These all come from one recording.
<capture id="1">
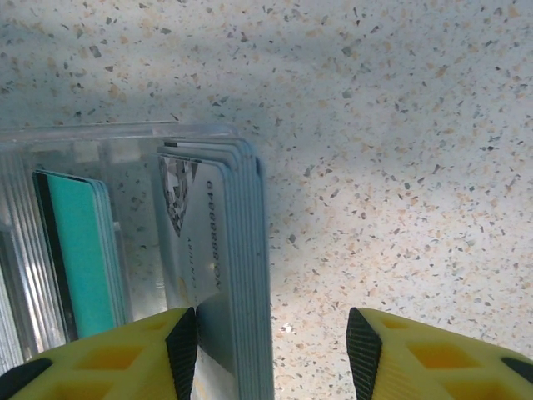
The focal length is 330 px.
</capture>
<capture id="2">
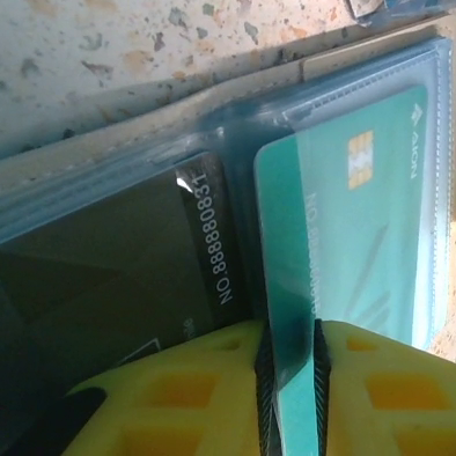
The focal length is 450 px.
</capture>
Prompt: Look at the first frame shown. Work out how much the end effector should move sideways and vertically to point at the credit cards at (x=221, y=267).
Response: Pointing the fingers straight at the credit cards at (x=221, y=267) calls for a shift of 12 mm to the left and 25 mm up.

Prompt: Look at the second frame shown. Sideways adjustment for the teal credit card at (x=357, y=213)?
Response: The off-center distance of the teal credit card at (x=357, y=213) from the gripper centerline is 13 mm to the right.

